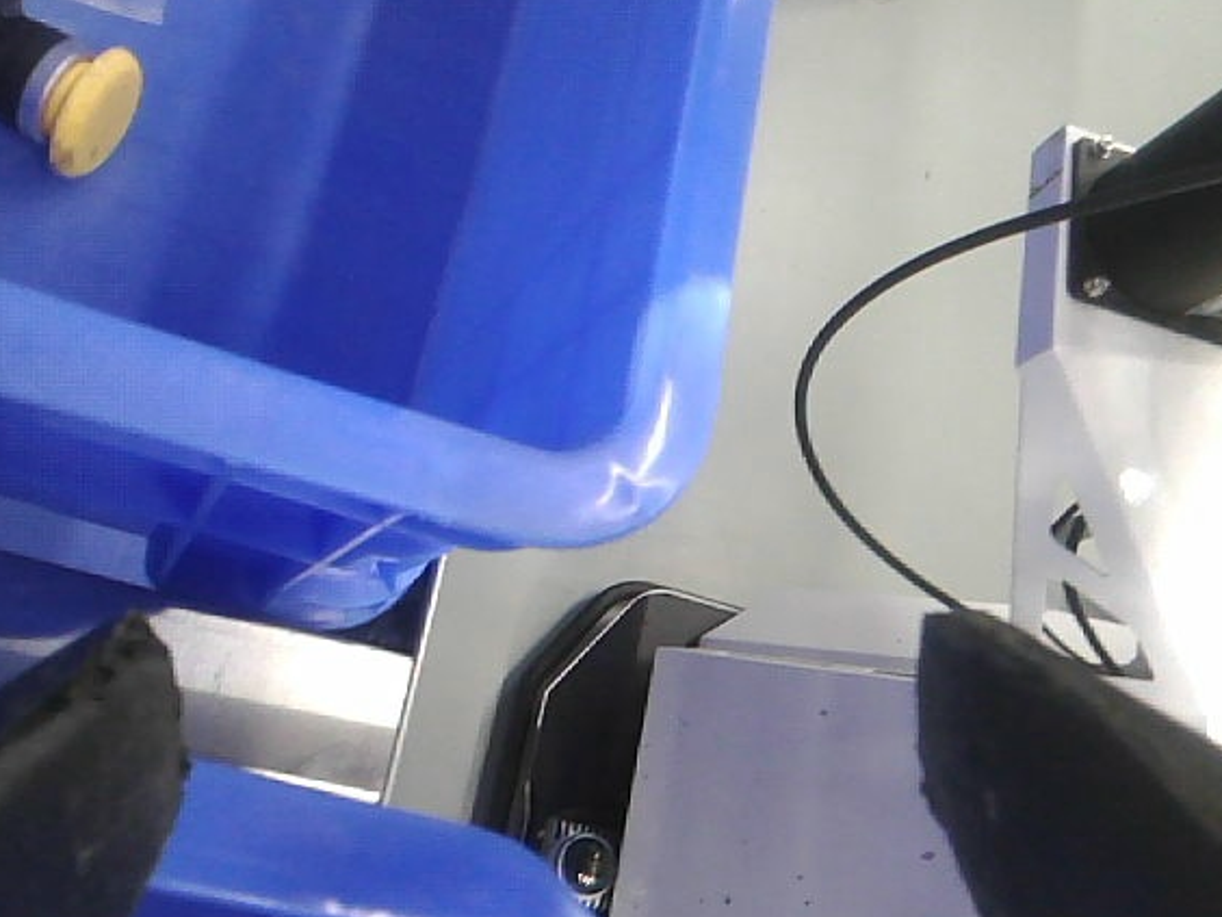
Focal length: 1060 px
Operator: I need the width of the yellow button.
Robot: The yellow button: about 0.023 meters.
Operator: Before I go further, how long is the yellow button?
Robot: It measures roughly 0.037 meters.
